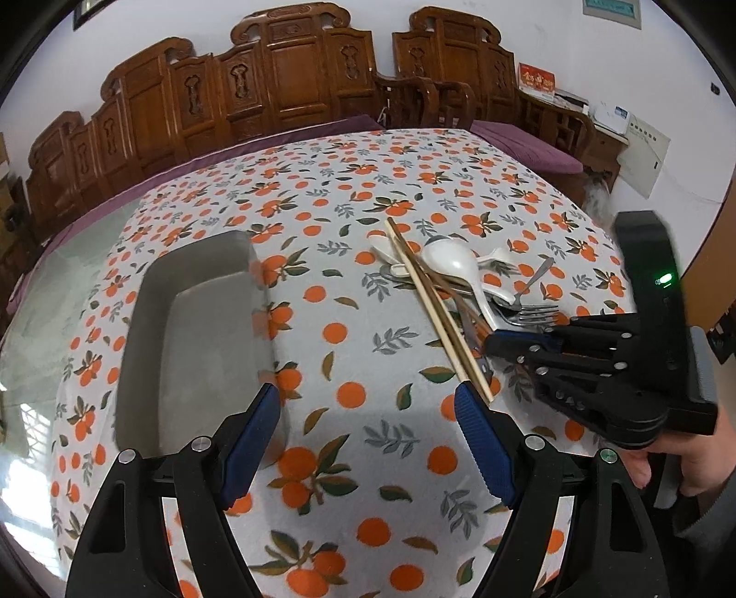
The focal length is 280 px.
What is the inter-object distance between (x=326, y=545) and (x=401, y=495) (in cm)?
6.1

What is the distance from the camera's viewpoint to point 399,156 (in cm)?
47.5

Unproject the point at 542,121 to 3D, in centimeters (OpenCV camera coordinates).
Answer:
(86.7, -95.3, 96.1)

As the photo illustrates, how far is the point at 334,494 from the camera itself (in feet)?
0.516

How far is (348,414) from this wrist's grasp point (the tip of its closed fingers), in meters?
0.074

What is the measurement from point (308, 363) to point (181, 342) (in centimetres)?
13.4

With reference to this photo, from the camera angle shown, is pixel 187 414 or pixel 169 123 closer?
pixel 187 414

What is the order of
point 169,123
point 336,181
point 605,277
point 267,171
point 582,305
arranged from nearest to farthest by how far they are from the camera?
point 582,305 → point 605,277 → point 336,181 → point 267,171 → point 169,123

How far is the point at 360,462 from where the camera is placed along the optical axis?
0.171 meters

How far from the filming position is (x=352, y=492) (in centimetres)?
15.8

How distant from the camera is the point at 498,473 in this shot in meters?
0.068

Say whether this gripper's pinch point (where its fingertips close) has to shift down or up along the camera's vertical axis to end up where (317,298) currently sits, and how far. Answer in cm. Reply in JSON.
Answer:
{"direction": "up", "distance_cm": 4.8}

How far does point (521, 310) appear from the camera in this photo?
245 mm

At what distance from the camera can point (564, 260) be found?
11.46 inches

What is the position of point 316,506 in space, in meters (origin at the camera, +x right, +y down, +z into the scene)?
(-0.034, 0.126, 0.151)

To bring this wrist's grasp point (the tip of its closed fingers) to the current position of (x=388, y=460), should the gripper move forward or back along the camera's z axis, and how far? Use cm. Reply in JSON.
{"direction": "forward", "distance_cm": 4.1}

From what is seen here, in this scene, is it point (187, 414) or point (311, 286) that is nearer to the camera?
point (187, 414)

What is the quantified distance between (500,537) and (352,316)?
0.701 ft

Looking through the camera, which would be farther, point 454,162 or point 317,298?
point 454,162

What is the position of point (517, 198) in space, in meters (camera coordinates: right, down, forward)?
(0.242, -0.186, 0.384)

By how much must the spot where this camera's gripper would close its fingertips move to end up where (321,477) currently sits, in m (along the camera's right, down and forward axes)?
(-0.031, 0.075, 0.034)

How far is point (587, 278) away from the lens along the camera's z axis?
273 millimetres

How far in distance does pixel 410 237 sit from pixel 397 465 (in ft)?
0.787

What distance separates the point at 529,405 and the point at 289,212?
355mm

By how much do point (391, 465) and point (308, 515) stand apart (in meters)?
0.066

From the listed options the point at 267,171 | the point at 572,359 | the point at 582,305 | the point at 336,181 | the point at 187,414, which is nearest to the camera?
the point at 572,359

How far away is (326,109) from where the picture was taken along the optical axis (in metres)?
0.990
